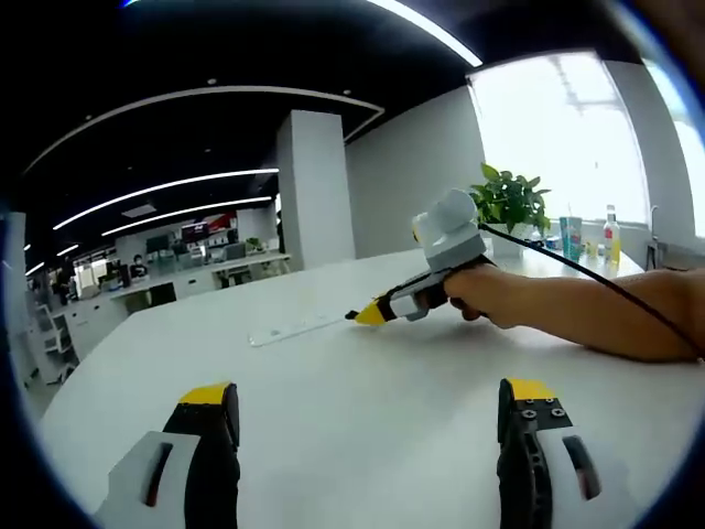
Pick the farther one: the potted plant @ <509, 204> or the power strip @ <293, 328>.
potted plant
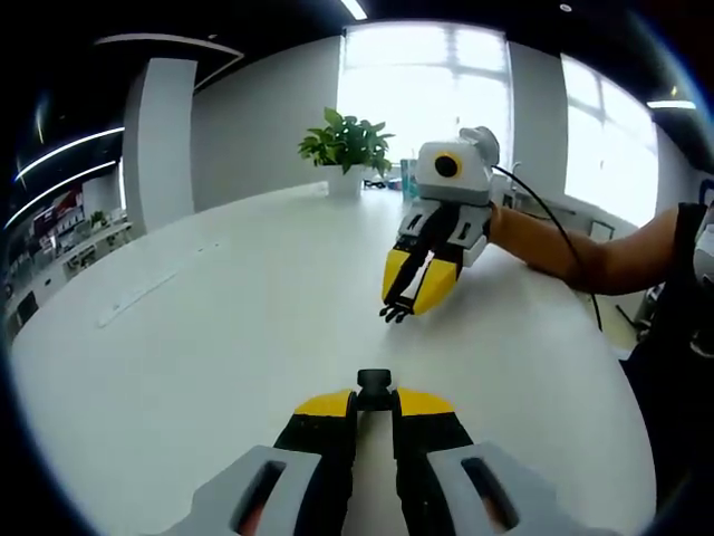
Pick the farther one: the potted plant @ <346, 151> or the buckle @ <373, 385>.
potted plant
